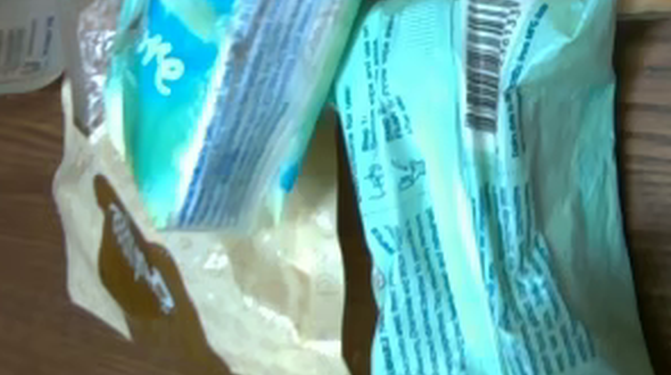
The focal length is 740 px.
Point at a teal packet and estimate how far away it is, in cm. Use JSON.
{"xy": [478, 85], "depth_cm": 12.9}
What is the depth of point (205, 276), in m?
0.18
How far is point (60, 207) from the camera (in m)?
0.27
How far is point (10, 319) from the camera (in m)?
0.31
